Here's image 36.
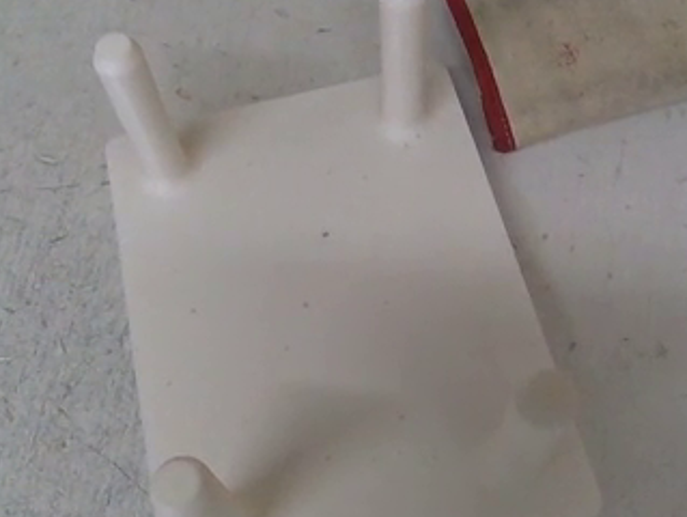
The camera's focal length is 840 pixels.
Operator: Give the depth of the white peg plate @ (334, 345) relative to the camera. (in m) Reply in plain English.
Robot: Measured from the camera, the white peg plate @ (334, 345) is 0.246 meters away.
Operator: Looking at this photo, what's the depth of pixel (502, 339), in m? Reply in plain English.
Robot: From where the picture was taken, pixel (502, 339) is about 0.244 meters away.
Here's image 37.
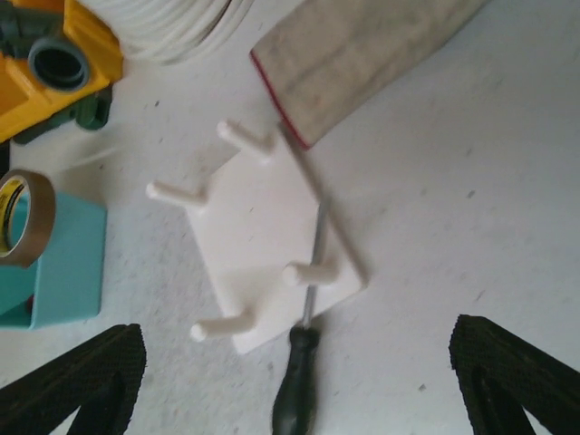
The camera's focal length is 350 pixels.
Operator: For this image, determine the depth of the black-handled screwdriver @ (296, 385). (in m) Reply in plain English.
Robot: Relative to the camera, the black-handled screwdriver @ (296, 385) sits at a depth of 0.249 meters.
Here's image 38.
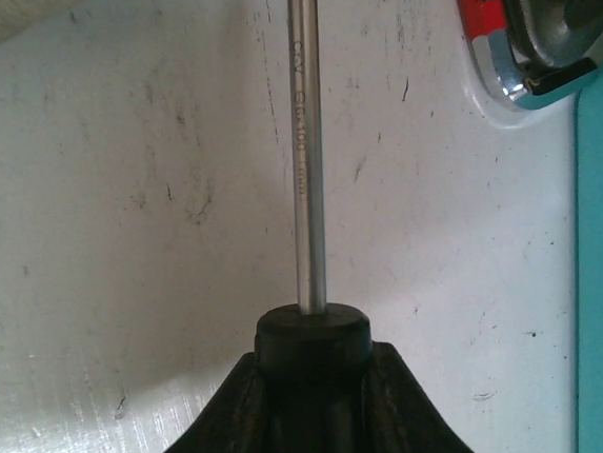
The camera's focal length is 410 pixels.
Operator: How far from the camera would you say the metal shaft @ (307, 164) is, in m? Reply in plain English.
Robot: The z-distance from the camera to the metal shaft @ (307, 164) is 0.083 meters.
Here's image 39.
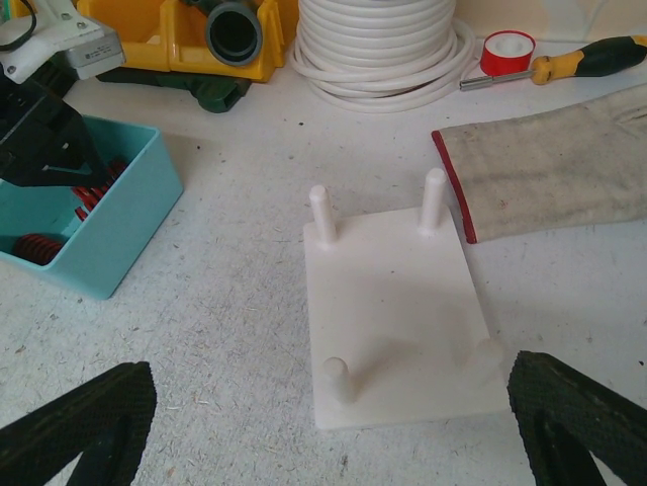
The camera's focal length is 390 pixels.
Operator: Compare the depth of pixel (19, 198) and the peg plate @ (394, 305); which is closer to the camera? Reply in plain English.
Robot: Depth-wise, of pixel (19, 198) and the peg plate @ (394, 305), the nearer is the peg plate @ (394, 305).
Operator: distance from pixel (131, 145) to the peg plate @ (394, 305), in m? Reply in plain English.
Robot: The distance separating pixel (131, 145) and the peg plate @ (394, 305) is roughly 0.266 meters.
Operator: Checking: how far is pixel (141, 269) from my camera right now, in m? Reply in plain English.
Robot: The z-distance from the camera to pixel (141, 269) is 0.341 meters.
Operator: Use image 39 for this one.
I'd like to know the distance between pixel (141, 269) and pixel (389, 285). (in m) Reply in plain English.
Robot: The direct distance between pixel (141, 269) and pixel (389, 285) works out to 0.214 meters.
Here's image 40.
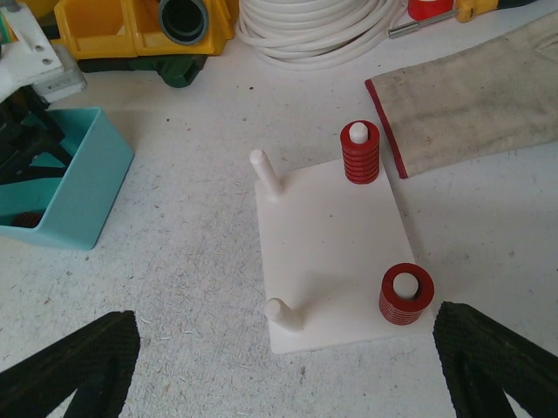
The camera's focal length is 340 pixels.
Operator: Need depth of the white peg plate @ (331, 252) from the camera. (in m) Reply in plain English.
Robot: Looking through the camera, the white peg plate @ (331, 252) is about 0.279 meters away.
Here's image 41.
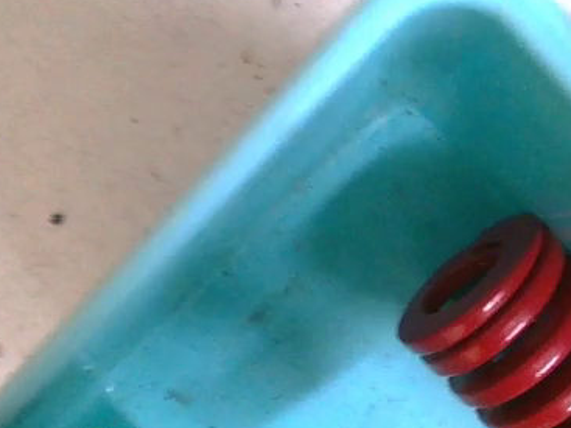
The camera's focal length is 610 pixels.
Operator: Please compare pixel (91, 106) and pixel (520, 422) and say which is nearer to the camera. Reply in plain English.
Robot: Depth-wise, of pixel (91, 106) and pixel (520, 422), the nearer is pixel (520, 422).
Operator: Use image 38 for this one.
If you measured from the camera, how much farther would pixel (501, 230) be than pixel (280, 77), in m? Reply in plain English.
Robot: How much farther pixel (501, 230) is than pixel (280, 77) from the camera: 0.042 meters.
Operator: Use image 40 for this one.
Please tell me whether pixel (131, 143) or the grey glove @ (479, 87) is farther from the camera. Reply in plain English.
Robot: Depth comparison of pixel (131, 143) and the grey glove @ (479, 87): the farther is pixel (131, 143).
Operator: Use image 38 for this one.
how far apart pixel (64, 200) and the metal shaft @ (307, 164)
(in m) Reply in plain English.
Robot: The distance of pixel (64, 200) from the metal shaft @ (307, 164) is about 0.053 meters.
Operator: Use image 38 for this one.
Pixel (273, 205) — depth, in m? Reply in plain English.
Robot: Along the camera's viewing axis, pixel (273, 205) is 0.110 meters out.
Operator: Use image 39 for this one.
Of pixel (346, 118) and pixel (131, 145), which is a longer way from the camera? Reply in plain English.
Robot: Between pixel (346, 118) and pixel (131, 145), the greater distance from the camera belongs to pixel (346, 118).
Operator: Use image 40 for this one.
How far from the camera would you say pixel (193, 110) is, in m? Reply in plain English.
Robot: The depth of pixel (193, 110) is 0.422 meters.
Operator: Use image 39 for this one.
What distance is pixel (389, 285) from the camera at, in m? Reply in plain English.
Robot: The estimated depth of pixel (389, 285) from the camera is 0.288 meters.
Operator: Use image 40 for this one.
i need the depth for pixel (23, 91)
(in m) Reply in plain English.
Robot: The range from the camera to pixel (23, 91) is 0.287 meters.
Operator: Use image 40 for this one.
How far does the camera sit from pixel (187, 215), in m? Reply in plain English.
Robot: Pixel (187, 215) lies at roughly 0.350 meters from the camera.
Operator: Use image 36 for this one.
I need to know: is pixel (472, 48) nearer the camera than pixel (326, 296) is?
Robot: no
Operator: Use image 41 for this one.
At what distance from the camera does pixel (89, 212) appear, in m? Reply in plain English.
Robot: The distance from the camera to pixel (89, 212) comes out to 0.126 meters.
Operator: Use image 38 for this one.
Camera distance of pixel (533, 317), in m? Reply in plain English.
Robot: Along the camera's viewing axis, pixel (533, 317) is 0.162 meters out.
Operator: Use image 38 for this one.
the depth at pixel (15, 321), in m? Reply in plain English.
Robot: The photo places pixel (15, 321) at a depth of 0.086 meters.
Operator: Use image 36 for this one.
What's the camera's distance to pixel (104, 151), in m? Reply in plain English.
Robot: The camera is separated from pixel (104, 151) by 0.300 meters.
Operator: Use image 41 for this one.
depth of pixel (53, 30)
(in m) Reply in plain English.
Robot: The photo places pixel (53, 30) at a depth of 0.120 meters.
